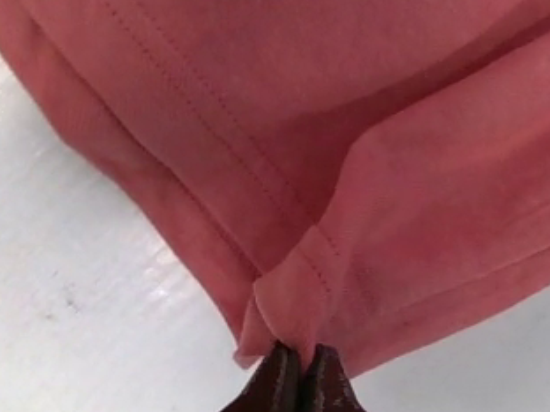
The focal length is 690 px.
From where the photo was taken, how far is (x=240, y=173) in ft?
0.599

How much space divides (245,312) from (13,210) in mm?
67

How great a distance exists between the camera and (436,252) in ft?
0.602

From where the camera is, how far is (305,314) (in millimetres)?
163

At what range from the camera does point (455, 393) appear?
0.226 m

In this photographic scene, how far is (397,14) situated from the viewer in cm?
17.3

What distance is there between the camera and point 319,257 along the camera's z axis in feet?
0.578

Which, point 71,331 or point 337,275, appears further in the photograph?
point 71,331

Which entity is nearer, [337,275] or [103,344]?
[337,275]

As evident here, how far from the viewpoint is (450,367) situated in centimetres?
22.2

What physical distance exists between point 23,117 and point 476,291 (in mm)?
129

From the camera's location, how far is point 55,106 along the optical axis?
177 mm

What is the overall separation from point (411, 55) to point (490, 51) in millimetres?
21

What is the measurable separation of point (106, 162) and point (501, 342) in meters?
0.136

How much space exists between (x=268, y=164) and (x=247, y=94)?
1.8 centimetres

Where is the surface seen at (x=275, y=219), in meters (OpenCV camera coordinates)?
(0.001, 0.004, 0.184)

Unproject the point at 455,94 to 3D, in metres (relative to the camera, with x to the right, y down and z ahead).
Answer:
(0.045, -0.028, 0.172)

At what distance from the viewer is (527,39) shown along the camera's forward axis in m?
0.175

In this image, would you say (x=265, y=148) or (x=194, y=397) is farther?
(x=194, y=397)

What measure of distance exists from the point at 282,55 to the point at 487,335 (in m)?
0.113

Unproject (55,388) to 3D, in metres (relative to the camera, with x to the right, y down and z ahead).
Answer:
(-0.065, 0.055, 0.208)
